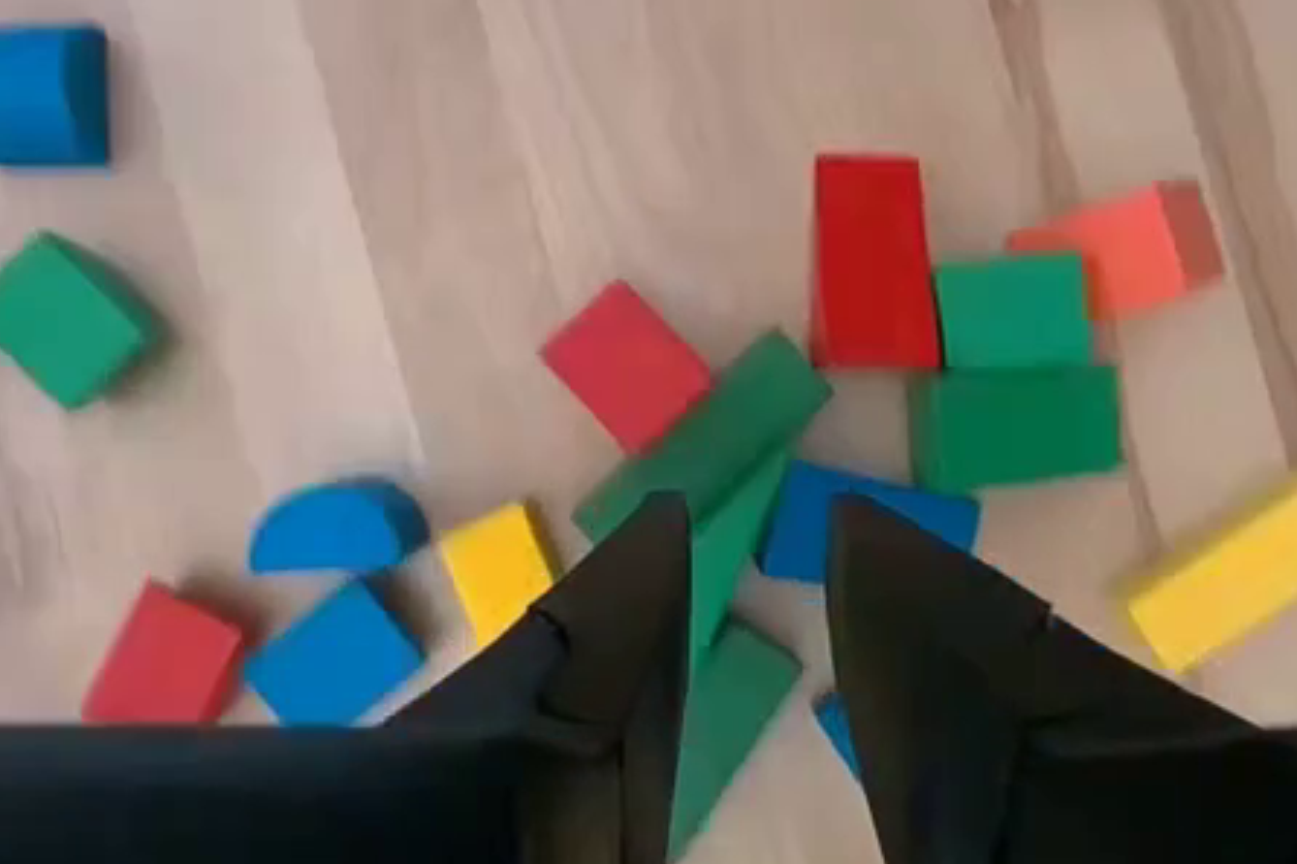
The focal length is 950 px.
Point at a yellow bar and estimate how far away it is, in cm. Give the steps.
Pixel: (1249, 571)
Endpoints: (1229, 527), (1284, 607)
Size in the image = √((1284 - 1229)² + (607 - 527)²) = 97 px
Physical size ≈ 2.6 cm
Distance = focal length × physical size / size in the image = 950 × 2.6 / 97 = 25.5 cm
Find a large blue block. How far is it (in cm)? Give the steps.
Pixel: (27, 71)
Endpoints: (29, 27), (29, 164)
Size in the image = 164 - 27 = 137 px
Physical size ≈ 3.5 cm
Distance = focal length × physical size / size in the image = 950 × 3.5 / 137 = 24.3 cm
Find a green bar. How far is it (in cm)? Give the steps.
Pixel: (769, 394)
Endpoints: (676, 425), (733, 487)
Size in the image = √((733 - 676)² + (487 - 425)²) = 84 px
Physical size ≈ 2.2 cm
Distance = focal length × physical size / size in the image = 950 × 2.2 / 84 = 24.9 cm
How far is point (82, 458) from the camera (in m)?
0.257
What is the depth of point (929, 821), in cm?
7.7
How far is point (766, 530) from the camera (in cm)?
24.4
